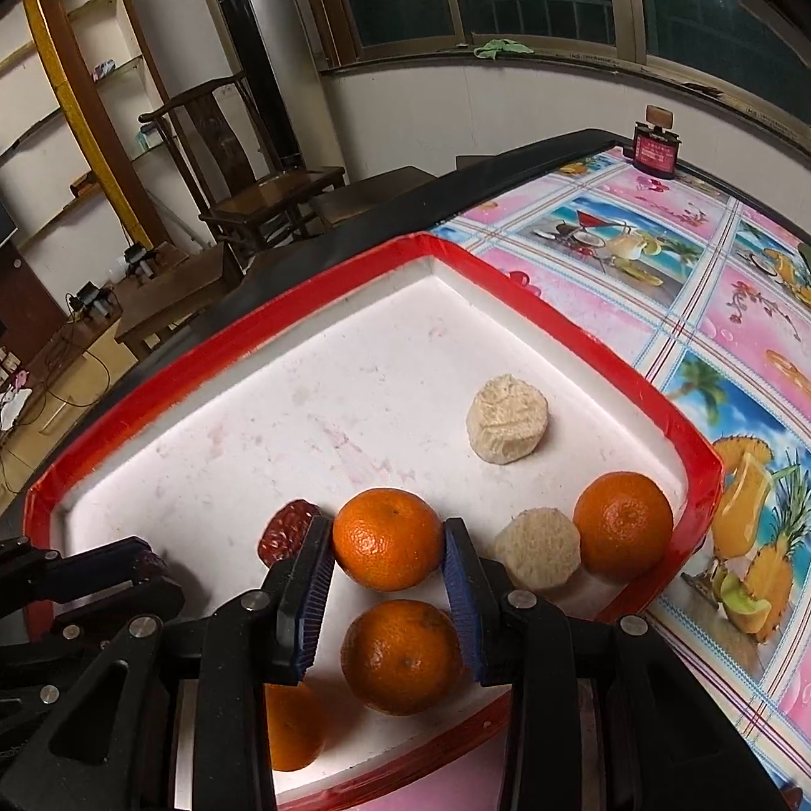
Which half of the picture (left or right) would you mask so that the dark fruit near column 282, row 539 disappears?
left
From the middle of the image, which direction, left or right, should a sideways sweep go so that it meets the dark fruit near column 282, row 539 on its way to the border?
left
